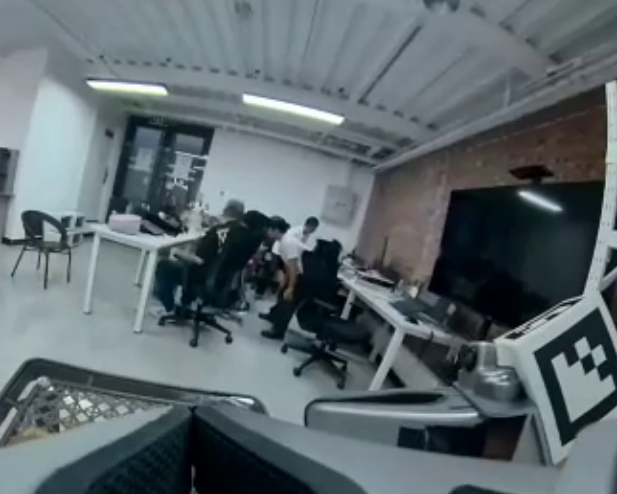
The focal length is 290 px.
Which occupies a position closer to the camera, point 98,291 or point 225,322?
point 98,291

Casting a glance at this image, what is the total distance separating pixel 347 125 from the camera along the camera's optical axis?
4.427 metres

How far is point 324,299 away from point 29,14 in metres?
4.322

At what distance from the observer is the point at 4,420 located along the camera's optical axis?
27.3 cm

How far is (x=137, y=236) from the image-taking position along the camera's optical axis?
6.225ft

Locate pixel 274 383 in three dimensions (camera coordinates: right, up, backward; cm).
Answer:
(-19.9, -101.9, -205.8)

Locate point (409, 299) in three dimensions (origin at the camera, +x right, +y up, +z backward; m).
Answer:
(0.847, -0.423, -2.530)

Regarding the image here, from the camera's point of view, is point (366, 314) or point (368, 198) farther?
point (368, 198)

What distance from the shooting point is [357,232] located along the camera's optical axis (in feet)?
17.360

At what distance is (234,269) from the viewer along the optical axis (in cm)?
227.6

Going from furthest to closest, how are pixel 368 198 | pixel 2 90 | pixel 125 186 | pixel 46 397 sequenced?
pixel 368 198
pixel 125 186
pixel 2 90
pixel 46 397

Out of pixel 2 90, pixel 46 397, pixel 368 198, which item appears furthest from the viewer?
pixel 368 198

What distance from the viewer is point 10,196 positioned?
229.2 centimetres

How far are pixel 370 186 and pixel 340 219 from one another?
2.693 ft

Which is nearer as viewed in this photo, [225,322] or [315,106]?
[225,322]

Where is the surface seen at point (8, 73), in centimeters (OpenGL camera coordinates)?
(-363.5, 253.4, -212.4)

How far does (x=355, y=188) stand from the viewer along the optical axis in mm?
5223

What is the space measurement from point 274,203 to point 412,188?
214.4 centimetres

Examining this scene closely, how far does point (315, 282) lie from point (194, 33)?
2.834 m

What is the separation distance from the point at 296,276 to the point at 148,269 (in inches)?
55.24

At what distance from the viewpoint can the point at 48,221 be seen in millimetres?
2093

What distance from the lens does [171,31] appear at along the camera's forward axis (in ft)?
8.141

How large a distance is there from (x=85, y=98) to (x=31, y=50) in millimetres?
1129
